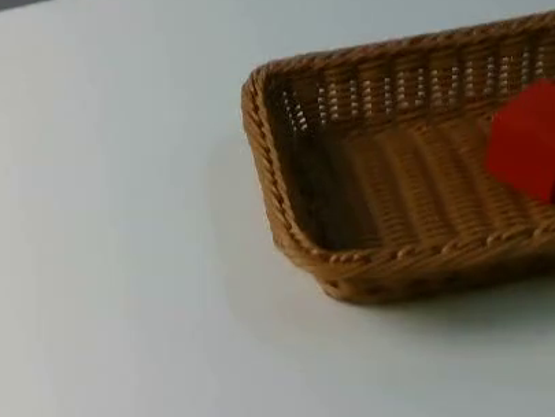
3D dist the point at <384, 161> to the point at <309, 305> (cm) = 13
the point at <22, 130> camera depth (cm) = 65
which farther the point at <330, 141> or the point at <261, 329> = point at <330, 141>
